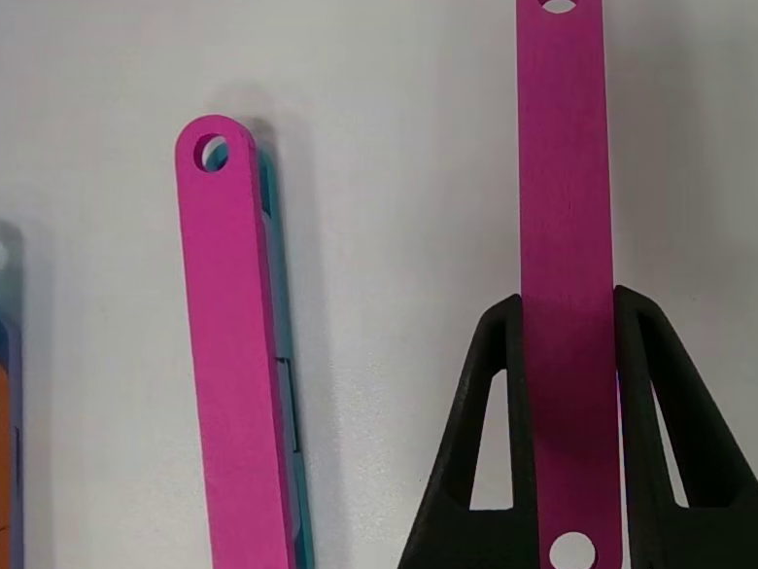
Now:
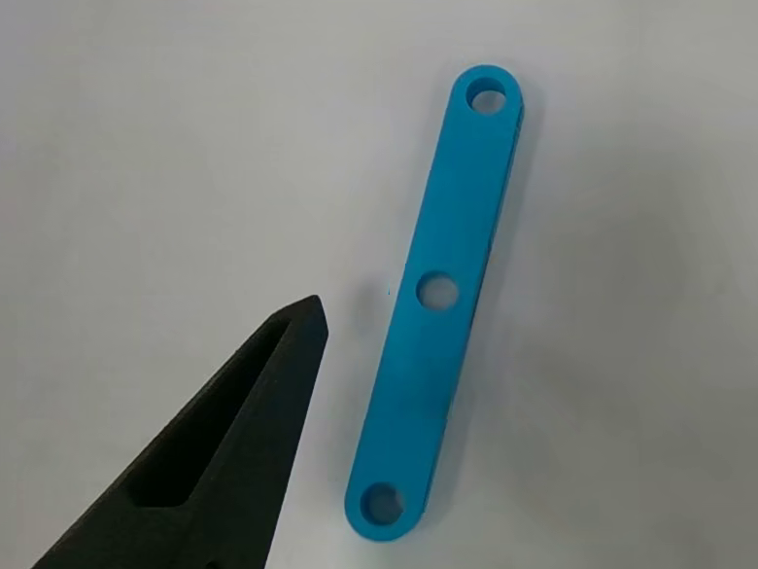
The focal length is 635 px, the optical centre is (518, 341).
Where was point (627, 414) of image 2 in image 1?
out of view
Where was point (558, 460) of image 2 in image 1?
out of view
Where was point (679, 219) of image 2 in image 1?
out of view
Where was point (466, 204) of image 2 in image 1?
out of view
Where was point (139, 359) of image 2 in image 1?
out of view
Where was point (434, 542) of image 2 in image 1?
out of view
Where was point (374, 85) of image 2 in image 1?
out of view
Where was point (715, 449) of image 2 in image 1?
out of view
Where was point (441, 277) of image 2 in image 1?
out of view
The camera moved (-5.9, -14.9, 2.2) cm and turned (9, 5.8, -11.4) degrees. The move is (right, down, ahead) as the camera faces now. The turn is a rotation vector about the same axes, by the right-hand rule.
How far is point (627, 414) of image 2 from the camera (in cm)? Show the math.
Same point in image 1: out of view, so can't triangulate
Estimated depth: about 15.5 cm
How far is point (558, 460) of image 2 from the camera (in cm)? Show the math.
Same point in image 1: out of view, so can't triangulate
Estimated depth: about 15.4 cm
